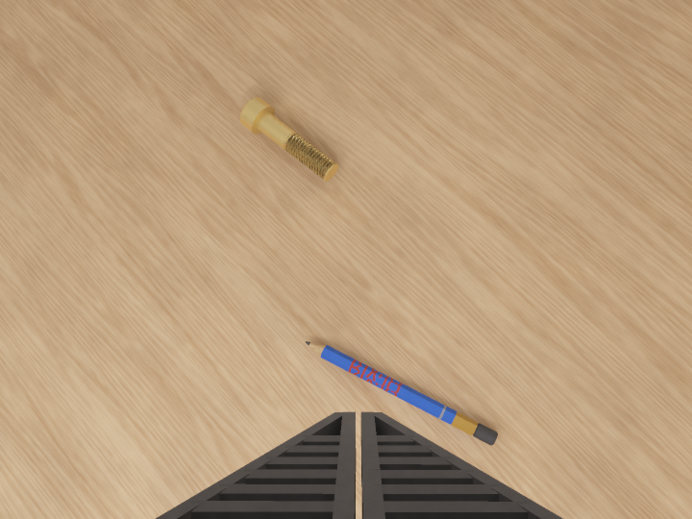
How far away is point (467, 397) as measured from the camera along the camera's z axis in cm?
40.7

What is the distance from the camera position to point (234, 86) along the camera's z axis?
0.480m

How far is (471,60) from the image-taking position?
1.504 ft

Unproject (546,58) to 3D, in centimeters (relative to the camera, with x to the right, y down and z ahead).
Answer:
(15.2, -15.2, 45.1)

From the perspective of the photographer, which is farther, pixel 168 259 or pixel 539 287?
pixel 168 259

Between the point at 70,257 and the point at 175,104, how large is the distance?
0.147m

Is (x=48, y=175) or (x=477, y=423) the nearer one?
(x=477, y=423)

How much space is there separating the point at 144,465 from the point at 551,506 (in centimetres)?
28.0

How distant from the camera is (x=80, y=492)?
42.7 centimetres

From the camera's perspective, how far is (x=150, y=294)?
45.2 centimetres

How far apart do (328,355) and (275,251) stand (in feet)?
0.291

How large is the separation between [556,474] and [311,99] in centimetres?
32.3

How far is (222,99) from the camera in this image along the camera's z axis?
479 millimetres

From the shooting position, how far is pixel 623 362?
0.399 meters

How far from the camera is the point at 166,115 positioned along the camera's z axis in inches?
18.99

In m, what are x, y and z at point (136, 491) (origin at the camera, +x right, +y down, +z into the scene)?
(-0.148, 0.164, 0.422)

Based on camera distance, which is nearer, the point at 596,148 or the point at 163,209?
the point at 596,148

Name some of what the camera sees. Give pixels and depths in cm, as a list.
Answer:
- pencil (406, 393): 40.3 cm
- bolt (285, 137): 44.3 cm
